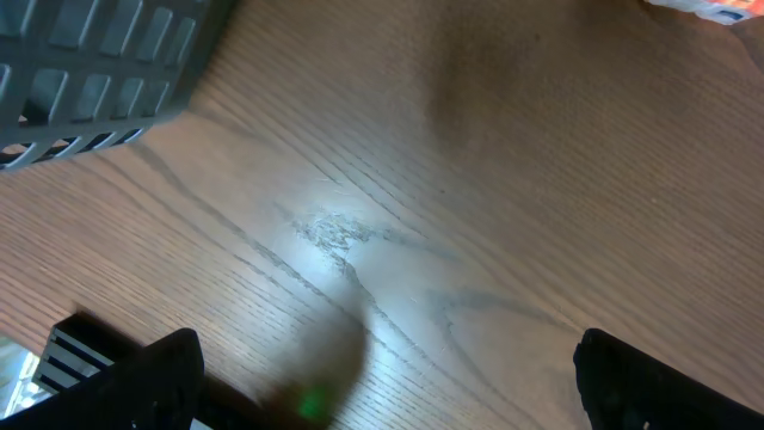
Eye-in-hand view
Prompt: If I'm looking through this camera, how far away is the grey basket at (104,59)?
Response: Roughly 15.8 cm from the viewpoint.

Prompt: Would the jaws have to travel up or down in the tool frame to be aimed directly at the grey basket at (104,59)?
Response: Move up.

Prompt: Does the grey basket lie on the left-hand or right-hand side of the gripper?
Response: My answer: left.

